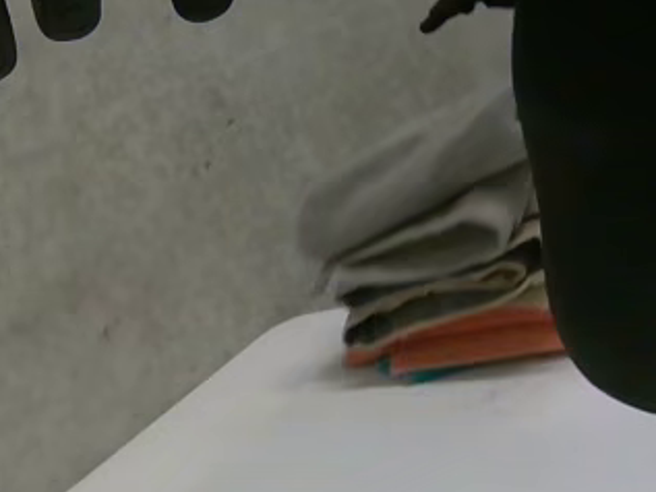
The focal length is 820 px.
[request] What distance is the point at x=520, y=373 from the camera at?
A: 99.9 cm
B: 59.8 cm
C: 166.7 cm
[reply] B
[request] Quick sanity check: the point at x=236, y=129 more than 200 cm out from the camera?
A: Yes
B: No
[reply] B
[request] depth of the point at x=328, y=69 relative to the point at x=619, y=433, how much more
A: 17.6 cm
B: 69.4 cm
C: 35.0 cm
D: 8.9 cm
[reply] B
